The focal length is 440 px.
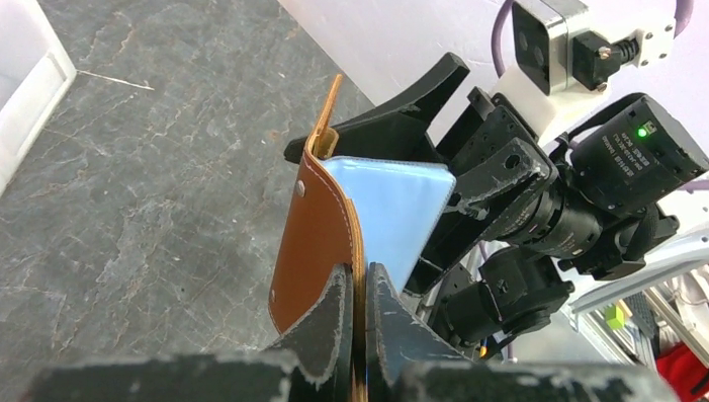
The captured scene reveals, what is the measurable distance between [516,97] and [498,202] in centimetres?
7.1

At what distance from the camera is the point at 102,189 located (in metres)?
0.35

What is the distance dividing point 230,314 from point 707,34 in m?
0.67

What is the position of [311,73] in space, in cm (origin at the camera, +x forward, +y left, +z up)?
(65.7, 6.4, 18.8)

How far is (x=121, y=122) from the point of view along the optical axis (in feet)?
1.30

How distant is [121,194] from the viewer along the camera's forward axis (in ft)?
1.17

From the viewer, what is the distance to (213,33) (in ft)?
1.82

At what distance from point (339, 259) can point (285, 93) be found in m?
0.47

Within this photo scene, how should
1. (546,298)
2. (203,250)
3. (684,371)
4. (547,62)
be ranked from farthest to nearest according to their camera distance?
(684,371) > (546,298) > (203,250) > (547,62)

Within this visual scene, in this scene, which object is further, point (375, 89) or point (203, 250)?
point (375, 89)

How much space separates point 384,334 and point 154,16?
530 mm

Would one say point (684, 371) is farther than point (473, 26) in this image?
Yes

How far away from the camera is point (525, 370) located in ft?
0.11

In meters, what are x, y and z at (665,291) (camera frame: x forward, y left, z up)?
(1.192, -0.878, -0.254)

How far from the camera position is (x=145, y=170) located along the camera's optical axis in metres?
0.38

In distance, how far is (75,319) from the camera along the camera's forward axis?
288mm

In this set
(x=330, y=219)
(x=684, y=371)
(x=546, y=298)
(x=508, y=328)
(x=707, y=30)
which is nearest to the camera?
(x=330, y=219)

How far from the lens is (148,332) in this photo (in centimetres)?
31.2

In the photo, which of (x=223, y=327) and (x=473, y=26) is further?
(x=473, y=26)

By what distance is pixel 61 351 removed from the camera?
27.3cm

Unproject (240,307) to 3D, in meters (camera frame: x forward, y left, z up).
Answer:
(0.369, 0.096, -0.090)

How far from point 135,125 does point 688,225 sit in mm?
479

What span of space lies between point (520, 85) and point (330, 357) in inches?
8.62
